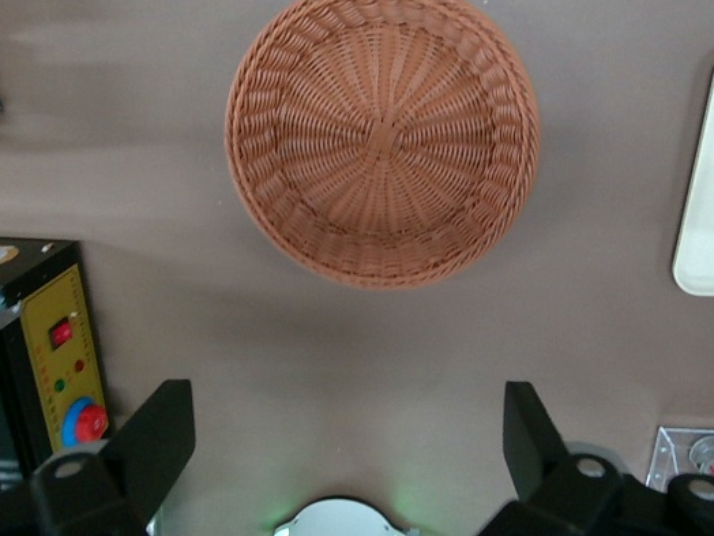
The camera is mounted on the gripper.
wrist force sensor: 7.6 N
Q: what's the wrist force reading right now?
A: The wrist force sensor reads 7.6 N.
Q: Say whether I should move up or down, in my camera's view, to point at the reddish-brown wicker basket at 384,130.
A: up
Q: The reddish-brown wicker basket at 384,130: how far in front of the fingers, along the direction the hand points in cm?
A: 38.5
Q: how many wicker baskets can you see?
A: There is one wicker basket.
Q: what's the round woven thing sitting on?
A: It's sitting on a plain grey surface.
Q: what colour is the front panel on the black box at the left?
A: yellow
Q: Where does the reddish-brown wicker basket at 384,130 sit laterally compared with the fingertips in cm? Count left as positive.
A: -0.7
